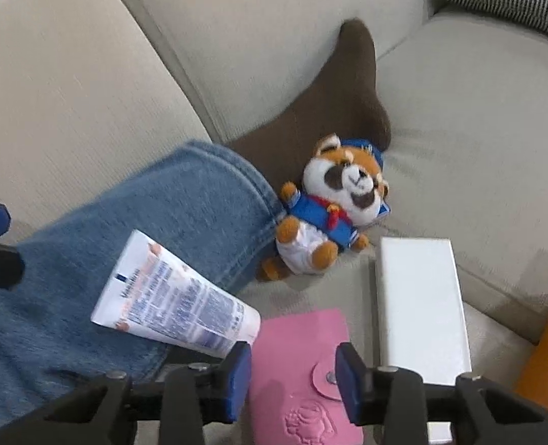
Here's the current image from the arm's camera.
Q: I need to know which of the sofa @ 505,122 and the surface at 459,366 is farther from the camera.
A: The sofa @ 505,122.
Q: Which is closer to where the photo was taken from, the white box or the surface at 234,400?
A: The surface at 234,400.
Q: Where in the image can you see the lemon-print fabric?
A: Lemon-print fabric not visible.
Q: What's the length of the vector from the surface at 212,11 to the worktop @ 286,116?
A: Not in view.
Q: At which pixel can you see the tube, and how far away, in cm?
A: 172,297, 21.3 centimeters
Q: Could you check if the plush raccoon is closer to the camera than 41 centimeters? (yes/no)
A: Yes.
